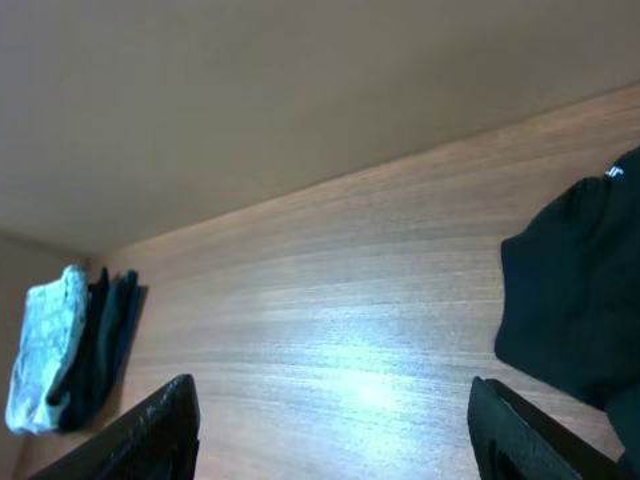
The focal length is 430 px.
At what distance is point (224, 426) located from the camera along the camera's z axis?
1.755 feet

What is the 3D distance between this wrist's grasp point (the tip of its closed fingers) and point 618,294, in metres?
0.253

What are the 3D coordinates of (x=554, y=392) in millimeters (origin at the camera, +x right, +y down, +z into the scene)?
(167, 109, 298)

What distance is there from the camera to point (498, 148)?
395 mm

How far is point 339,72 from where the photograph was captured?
364 mm

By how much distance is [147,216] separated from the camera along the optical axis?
766 mm

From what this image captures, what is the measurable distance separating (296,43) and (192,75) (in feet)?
0.355

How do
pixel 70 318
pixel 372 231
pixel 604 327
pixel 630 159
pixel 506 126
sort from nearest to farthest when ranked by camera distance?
pixel 604 327
pixel 630 159
pixel 506 126
pixel 372 231
pixel 70 318

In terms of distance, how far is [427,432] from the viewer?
1.160ft

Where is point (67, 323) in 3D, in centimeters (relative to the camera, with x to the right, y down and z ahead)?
(-44.8, 14.9, 79.1)

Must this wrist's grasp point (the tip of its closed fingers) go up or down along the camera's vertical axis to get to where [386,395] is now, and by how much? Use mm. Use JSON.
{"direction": "down", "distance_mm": 107}

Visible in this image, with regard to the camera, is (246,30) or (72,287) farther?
(72,287)

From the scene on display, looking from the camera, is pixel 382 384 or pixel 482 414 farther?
pixel 382 384

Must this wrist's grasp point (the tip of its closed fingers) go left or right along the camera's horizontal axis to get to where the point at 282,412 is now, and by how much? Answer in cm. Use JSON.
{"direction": "left", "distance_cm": 4.6}

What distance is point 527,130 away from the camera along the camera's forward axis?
379mm

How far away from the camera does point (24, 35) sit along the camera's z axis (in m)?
0.367

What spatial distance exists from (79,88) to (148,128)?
7.7 cm

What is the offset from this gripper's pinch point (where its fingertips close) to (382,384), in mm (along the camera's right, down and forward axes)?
(53, 100, 305)

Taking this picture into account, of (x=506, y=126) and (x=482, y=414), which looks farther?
(x=506, y=126)

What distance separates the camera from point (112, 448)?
0.064 metres

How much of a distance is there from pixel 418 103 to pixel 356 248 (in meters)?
0.168

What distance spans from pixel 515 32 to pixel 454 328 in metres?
0.236

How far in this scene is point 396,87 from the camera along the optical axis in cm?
37.1

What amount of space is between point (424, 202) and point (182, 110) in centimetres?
26.3

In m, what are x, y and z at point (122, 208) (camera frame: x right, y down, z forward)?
(-0.331, -0.053, 0.744)

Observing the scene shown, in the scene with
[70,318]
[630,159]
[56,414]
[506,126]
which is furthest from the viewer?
[70,318]

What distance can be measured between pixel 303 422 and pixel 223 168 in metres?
0.318
